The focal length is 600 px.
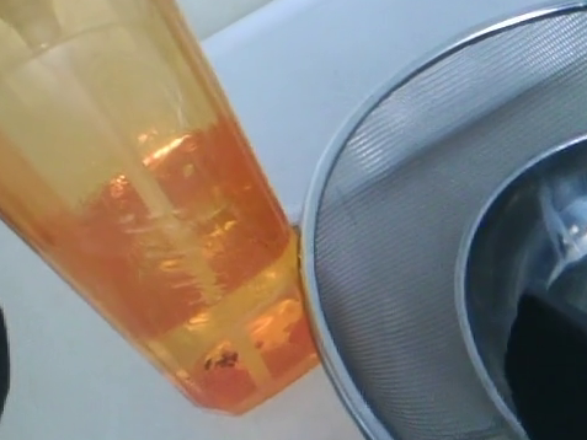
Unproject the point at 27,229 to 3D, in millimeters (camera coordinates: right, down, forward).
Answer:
(-72, 3, 163)

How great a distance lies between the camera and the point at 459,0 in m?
0.404

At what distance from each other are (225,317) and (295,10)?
11.83 inches

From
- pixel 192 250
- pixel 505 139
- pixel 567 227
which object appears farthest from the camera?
pixel 505 139

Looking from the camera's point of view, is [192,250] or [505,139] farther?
[505,139]

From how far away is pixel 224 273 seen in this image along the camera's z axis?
209 millimetres

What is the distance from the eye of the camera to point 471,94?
281mm

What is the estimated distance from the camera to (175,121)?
0.537ft

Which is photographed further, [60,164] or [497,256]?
[497,256]

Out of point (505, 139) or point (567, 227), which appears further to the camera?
point (505, 139)

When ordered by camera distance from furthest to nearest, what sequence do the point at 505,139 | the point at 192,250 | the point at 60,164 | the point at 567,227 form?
the point at 505,139, the point at 567,227, the point at 192,250, the point at 60,164

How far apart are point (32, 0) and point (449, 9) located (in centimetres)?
32.7

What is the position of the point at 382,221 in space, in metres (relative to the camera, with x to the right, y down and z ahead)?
(0.037, 0.001, 0.261)

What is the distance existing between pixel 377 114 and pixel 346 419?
0.127m

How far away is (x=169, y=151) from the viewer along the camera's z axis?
167 mm

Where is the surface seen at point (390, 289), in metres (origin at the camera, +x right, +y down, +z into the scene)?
(0.039, 0.028, 0.250)

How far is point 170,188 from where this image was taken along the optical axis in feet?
0.573

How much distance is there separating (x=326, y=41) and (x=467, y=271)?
26.0 centimetres

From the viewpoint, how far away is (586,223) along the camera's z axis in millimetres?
238

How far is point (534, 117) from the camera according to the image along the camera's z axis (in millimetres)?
294

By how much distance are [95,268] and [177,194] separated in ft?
0.109

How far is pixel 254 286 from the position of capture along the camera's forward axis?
0.727ft

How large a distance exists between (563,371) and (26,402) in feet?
0.932
